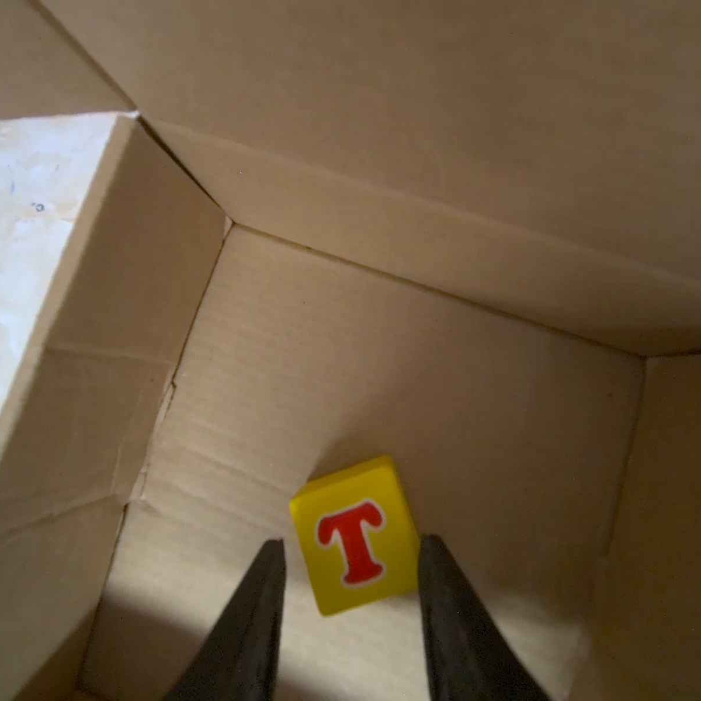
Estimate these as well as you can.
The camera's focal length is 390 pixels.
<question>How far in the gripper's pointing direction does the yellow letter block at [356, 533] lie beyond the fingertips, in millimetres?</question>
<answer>8 millimetres</answer>
